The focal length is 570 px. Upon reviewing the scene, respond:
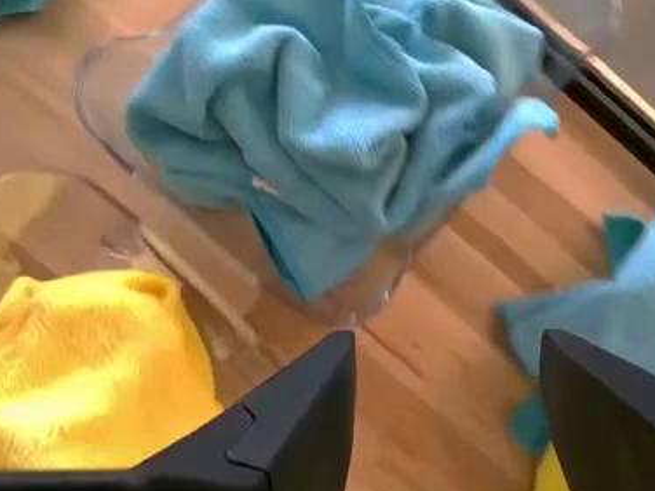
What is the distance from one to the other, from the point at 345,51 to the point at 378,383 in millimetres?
197

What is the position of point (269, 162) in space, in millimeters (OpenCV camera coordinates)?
(-29, -42, 295)

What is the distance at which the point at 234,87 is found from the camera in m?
0.287

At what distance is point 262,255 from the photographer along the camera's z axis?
0.358 m

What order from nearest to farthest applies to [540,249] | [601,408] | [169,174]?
[601,408] → [169,174] → [540,249]

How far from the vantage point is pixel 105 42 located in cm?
37.2

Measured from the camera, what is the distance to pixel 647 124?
38.8cm

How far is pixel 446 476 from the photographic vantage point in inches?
13.55

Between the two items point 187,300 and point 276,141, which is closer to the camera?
point 276,141

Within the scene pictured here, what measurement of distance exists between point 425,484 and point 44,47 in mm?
354

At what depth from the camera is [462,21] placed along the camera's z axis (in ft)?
0.974

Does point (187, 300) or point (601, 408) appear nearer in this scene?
point (601, 408)

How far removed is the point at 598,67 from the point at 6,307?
397mm

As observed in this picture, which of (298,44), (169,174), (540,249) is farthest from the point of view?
(540,249)

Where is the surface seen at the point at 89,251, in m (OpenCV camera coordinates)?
(-0.136, 0.004, 0.347)

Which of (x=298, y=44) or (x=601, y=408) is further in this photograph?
(x=298, y=44)

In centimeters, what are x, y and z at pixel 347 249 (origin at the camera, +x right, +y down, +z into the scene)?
(1.2, 0.2, 31.5)

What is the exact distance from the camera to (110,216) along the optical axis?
0.352 metres

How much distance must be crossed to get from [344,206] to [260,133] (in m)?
0.056

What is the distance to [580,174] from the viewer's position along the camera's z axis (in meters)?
0.392

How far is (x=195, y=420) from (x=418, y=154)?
0.571 feet

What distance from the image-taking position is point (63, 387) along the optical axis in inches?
10.30

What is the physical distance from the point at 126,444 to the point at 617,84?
15.28 inches
